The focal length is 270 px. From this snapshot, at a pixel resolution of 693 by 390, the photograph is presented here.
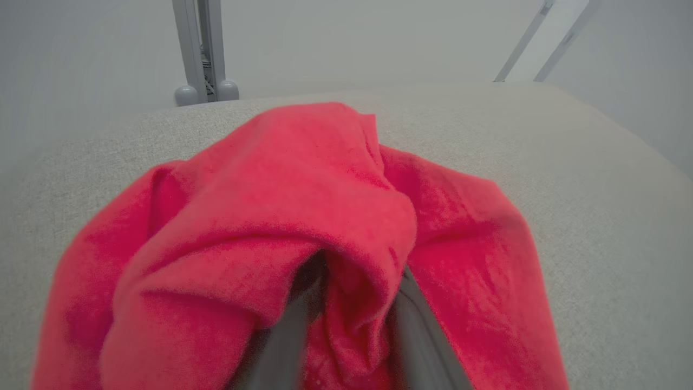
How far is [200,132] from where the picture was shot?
9.18 inches

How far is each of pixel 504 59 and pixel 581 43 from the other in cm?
19.0

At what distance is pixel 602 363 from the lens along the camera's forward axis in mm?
172

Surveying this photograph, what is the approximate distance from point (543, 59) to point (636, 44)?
0.226 m

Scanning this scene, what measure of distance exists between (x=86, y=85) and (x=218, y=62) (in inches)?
8.00

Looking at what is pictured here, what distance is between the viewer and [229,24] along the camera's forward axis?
44.1 cm

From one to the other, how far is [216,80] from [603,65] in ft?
3.106

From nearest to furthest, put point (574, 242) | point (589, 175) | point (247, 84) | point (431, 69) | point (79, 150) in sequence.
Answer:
point (79, 150), point (574, 242), point (589, 175), point (247, 84), point (431, 69)

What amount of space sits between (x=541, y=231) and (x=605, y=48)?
2.453ft

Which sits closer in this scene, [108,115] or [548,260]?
[548,260]

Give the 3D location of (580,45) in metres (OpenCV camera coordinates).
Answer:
(0.651, -0.414, 0.701)

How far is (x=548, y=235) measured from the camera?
24.4 centimetres

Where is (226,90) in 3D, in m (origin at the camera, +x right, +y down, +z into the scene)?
(-0.230, -0.203, 0.516)

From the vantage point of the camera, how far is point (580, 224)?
26.6 cm

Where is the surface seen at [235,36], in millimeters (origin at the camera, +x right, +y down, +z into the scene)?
(-191, -280, 462)

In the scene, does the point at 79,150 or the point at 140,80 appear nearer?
the point at 79,150

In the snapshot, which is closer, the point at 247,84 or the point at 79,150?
the point at 79,150

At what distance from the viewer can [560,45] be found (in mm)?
746

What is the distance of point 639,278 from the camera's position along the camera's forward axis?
235mm

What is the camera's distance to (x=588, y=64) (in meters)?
0.689

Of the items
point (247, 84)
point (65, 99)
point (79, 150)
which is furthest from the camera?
point (247, 84)

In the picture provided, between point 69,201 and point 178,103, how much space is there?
39.5 cm

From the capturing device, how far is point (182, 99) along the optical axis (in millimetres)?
491
